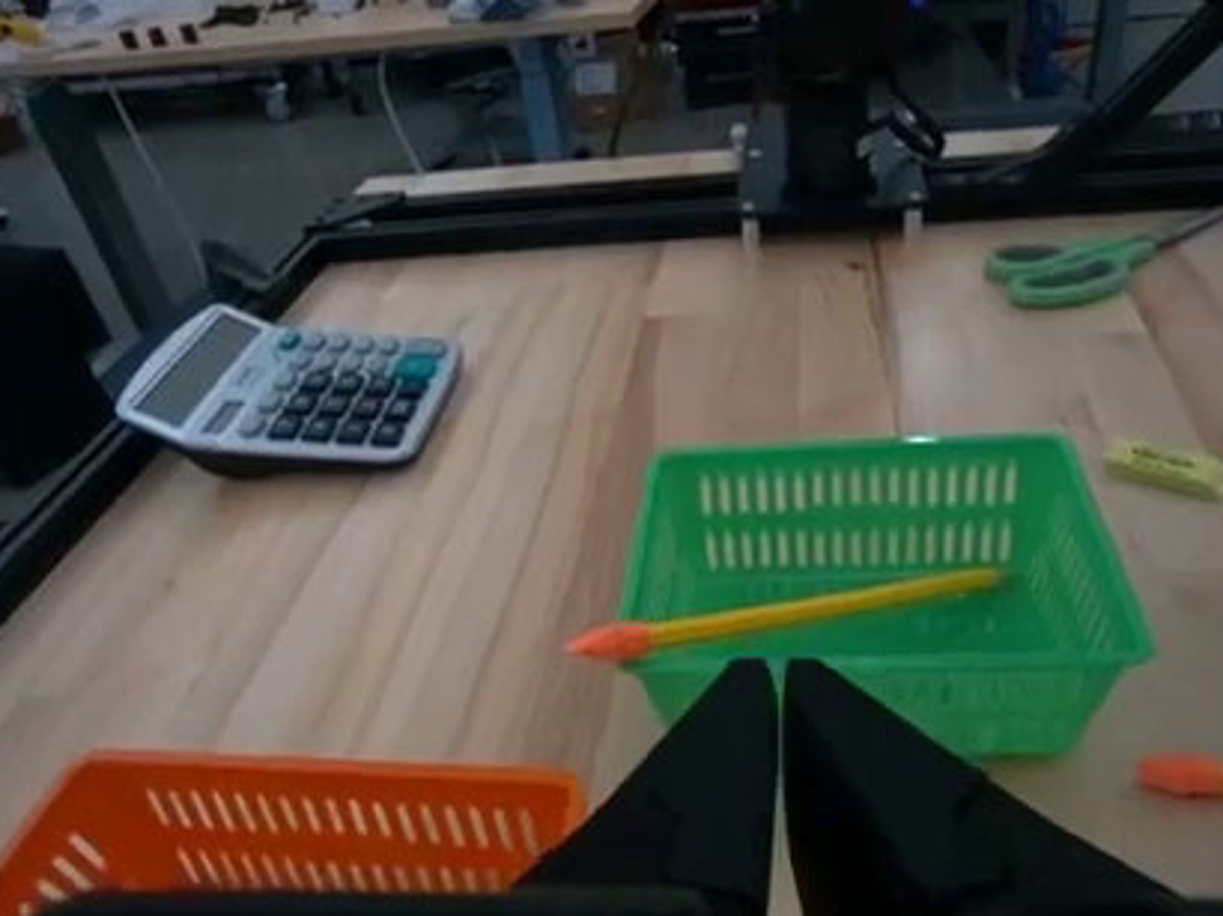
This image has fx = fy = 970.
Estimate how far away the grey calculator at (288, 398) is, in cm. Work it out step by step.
Real span ≈ 15.0 cm
Opposite edges: (137, 376), (435, 420)
Span in pixels = √((435 − 137)² + (420 − 376)²) = 301 px
Distance from the camera = focal length × real span ÷ span in pixels = 970 × 15.0 ÷ 301 = 48.3 cm
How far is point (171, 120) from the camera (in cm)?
386.1
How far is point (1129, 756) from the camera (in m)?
0.304
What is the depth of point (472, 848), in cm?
26.6
